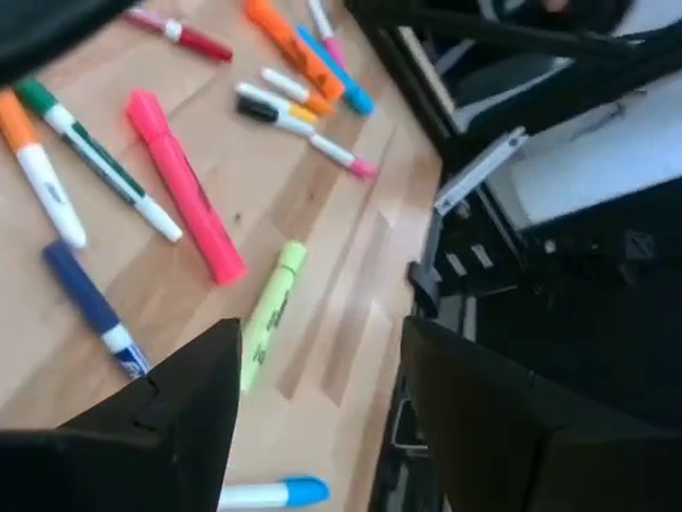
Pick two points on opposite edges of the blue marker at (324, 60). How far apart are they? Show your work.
Real size: about 11.8 cm
Edge pixels: (295, 28), (370, 112)
Size in pixels = sqrt((370 - 295)^2 + (112 - 28)^2) = 113 px
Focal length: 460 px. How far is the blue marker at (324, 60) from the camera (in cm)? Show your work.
Distance = focal length * real size / size in pixels = 460 * 11.8 / 113 = 48.0 cm
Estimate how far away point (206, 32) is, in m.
0.344
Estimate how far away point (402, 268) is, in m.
0.463
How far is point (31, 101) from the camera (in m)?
0.218
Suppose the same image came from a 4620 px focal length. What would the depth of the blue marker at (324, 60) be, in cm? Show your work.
Distance = focal length * real size / size in pixels = 4620 * 11.8 / 113 = 482.4 cm
